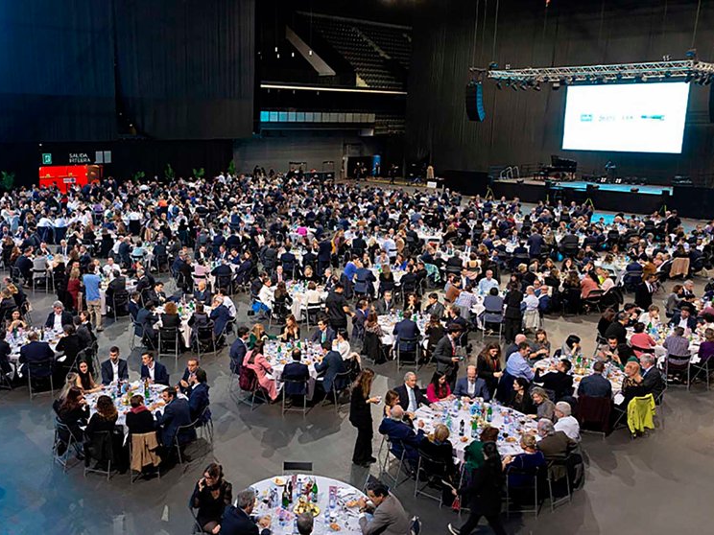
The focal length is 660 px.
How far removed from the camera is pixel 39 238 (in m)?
20.2

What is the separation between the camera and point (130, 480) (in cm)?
827

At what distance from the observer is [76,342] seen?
1089 centimetres

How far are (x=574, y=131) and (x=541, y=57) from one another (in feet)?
17.3

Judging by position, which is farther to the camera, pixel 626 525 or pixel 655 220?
pixel 655 220

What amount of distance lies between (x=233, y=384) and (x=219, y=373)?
0.64 meters

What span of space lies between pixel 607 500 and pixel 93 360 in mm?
8756

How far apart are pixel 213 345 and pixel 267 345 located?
2.20m

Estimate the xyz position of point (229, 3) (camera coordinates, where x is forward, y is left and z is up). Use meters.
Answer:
(36.98, 7.24, 15.04)

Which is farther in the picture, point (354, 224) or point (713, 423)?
point (354, 224)

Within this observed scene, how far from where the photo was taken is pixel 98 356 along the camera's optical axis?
1251 cm

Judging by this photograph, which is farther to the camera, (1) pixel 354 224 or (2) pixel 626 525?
(1) pixel 354 224

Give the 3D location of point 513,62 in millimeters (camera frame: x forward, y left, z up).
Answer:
(39605, -9246, 12135)

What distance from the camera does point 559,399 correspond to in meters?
9.79

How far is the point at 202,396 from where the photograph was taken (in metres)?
8.79

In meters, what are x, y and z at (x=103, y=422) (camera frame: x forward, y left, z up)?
(8.07, 3.19, -1.95)

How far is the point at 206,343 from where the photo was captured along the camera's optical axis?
12901 mm

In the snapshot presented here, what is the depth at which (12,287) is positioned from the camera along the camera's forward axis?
12.8 m

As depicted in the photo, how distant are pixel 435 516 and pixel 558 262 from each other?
48.4ft

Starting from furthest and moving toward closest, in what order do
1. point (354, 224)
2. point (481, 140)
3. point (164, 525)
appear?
point (481, 140) > point (354, 224) > point (164, 525)

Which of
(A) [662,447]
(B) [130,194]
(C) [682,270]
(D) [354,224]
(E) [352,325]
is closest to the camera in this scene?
(A) [662,447]

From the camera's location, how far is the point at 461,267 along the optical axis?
17.0 m

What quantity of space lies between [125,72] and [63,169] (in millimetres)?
5994
